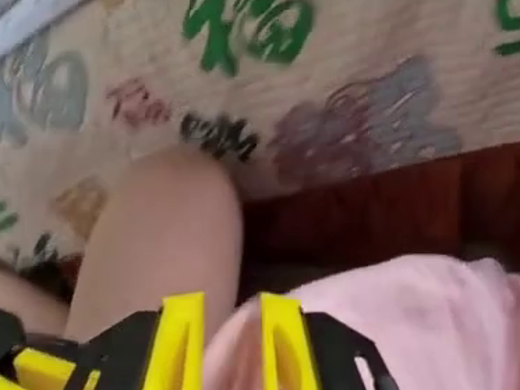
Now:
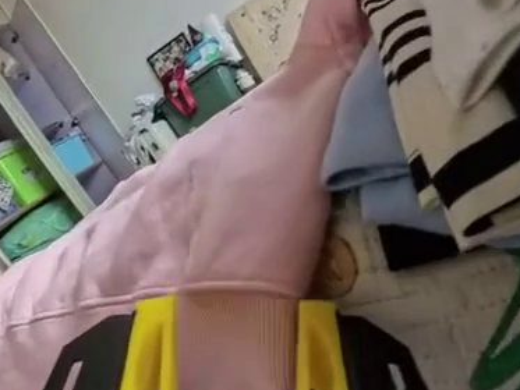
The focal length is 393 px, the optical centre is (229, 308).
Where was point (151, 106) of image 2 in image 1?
out of view
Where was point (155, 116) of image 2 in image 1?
out of view
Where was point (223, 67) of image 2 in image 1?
out of view
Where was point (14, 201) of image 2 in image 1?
out of view
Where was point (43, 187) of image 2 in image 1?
out of view
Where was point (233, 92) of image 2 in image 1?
out of view
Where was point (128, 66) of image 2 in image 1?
out of view
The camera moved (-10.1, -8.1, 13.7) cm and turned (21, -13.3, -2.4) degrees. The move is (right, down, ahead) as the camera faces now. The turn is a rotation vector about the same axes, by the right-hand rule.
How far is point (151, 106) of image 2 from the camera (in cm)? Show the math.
Same point in image 1: out of view, so can't triangulate
Estimated depth: about 201.3 cm
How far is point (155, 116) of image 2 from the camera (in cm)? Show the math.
Same point in image 1: out of view, so can't triangulate
Estimated depth: about 207.2 cm
